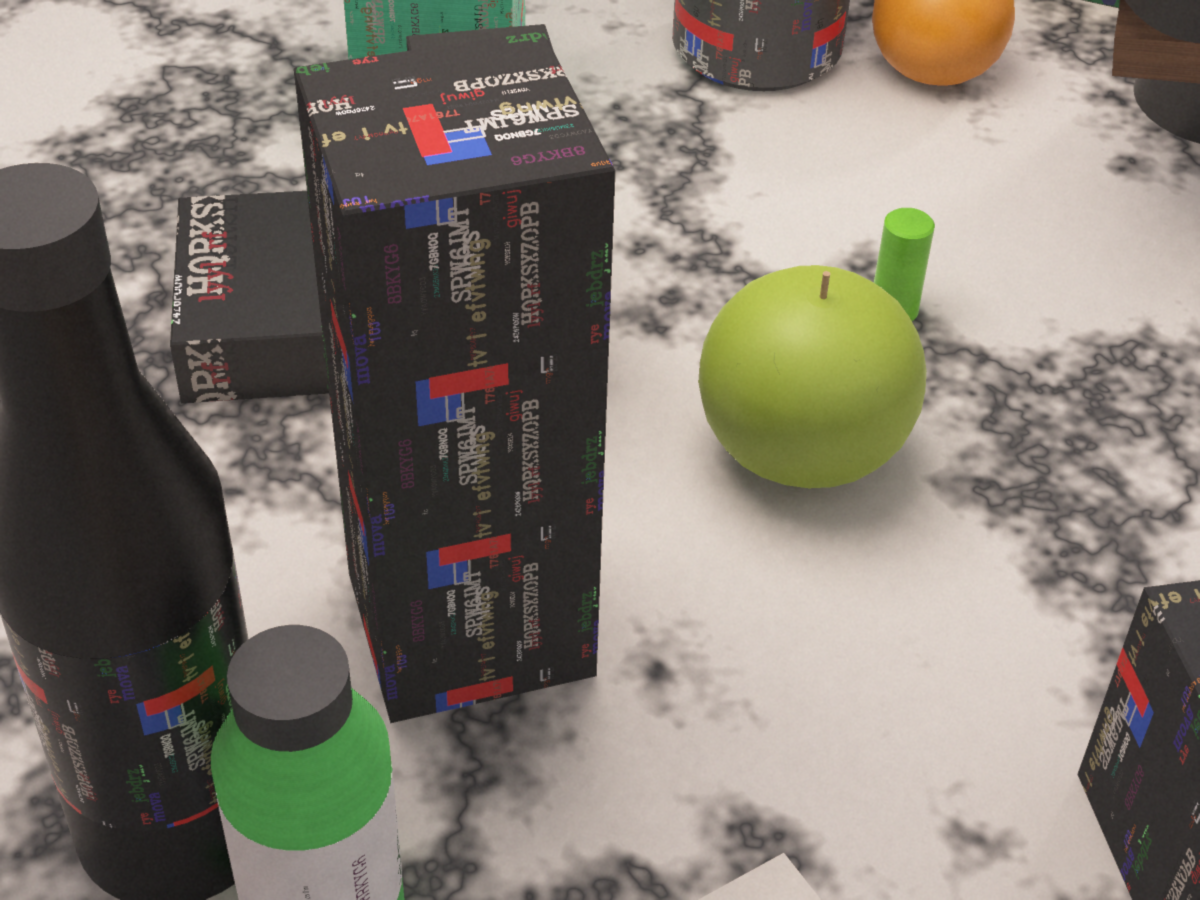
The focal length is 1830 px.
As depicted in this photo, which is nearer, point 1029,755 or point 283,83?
point 1029,755

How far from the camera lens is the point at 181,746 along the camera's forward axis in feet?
1.58

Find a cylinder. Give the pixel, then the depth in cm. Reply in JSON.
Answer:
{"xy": [905, 256], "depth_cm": 69.7}

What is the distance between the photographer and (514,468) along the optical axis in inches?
20.27

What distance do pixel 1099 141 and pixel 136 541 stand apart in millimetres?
529

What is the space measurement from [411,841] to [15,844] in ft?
0.39

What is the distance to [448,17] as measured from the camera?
0.74 metres

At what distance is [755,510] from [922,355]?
8.0cm

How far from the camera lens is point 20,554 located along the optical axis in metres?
0.43

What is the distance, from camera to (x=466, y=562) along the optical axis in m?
0.54

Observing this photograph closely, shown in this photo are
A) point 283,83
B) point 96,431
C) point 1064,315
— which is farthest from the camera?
point 283,83

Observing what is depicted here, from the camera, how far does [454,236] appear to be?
45.1cm

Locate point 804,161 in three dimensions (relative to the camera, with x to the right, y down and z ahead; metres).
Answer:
(0.089, -0.125, 0.798)

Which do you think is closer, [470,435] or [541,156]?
[541,156]

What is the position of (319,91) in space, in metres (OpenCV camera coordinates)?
(-0.072, -0.092, 0.472)

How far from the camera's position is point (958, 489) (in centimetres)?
65.9

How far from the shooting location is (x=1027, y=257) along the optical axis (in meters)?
0.75

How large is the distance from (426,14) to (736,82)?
158 millimetres
